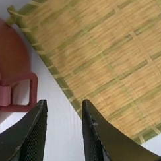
Q: I'd like the distance from the camera to the yellow mat seen at column 148, row 33.
A: ~29.2 cm
Q: In this picture, how far from the camera is point column 67, row 49?
A: ~30.8 cm
Q: For this image, determine the depth of point column 120, row 144.
A: ~8.9 cm
Q: Give me the depth of point column 128, row 23.
A: ~29.3 cm
Q: Compute the depth of point column 114, row 40 in camera coordinates.
A: ~30.0 cm
Q: depth from camera for point column 104, row 98
A: ~31.5 cm
Q: What's the depth of point column 127, row 70 in this frame?
A: ~30.5 cm
